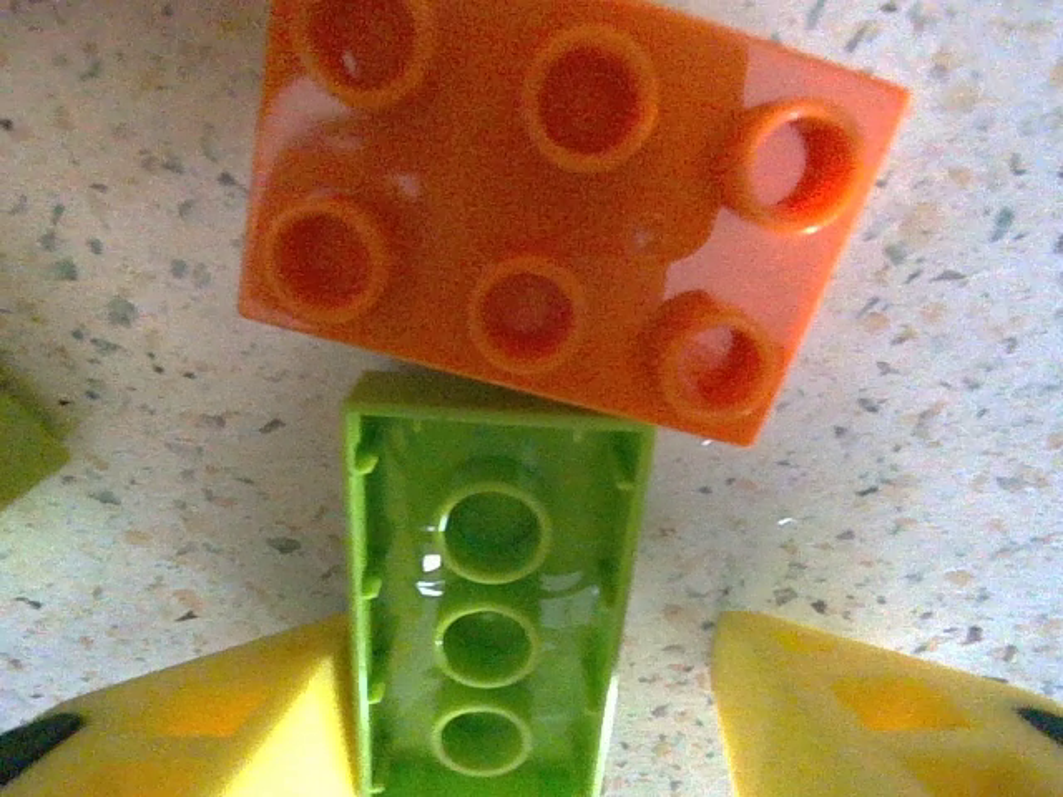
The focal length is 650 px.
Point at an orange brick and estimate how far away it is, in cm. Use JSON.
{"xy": [548, 185], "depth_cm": 5.2}
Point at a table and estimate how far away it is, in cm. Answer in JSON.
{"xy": [133, 299], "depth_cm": 7.4}
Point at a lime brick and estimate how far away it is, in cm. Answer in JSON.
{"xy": [484, 581], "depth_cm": 7.2}
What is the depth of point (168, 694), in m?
0.068
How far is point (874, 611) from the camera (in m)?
0.092
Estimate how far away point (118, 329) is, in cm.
7.5
